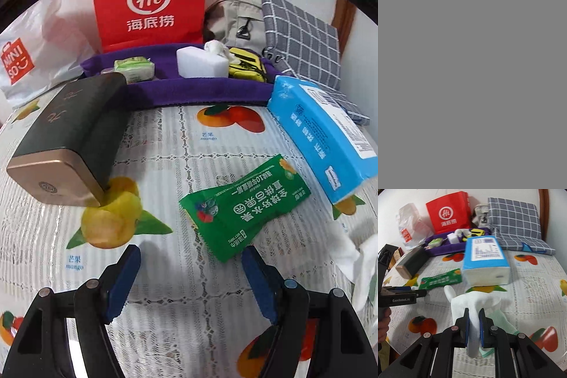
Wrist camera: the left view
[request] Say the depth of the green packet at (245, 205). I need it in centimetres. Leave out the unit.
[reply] 13.6
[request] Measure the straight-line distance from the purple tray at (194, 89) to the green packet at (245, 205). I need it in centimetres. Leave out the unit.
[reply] 14.4
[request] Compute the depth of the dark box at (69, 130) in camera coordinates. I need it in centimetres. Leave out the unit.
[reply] 9.5
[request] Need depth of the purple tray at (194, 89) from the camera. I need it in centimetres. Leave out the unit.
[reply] 18.8
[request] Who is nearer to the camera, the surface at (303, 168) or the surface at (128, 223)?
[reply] surface at (128, 223)
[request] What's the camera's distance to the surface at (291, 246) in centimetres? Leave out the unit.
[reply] 12.3
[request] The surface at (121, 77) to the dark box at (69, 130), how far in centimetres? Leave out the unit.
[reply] 8.9
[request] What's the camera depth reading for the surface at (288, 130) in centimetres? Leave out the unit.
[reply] 18.8
